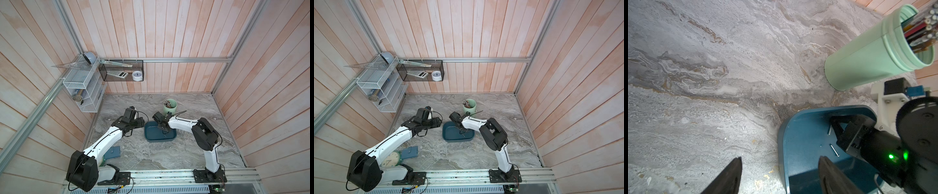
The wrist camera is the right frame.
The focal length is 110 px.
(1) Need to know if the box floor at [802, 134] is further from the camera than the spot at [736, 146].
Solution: Yes
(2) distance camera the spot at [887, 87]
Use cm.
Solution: Around 18.4 centimeters
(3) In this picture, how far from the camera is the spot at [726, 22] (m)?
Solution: Around 0.224 meters
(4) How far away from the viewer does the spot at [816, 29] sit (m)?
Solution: Around 0.306 meters
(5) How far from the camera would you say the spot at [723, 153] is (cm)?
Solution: Around 19.1 centimeters
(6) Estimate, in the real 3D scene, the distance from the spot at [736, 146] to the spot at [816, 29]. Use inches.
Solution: Around 13.4 inches
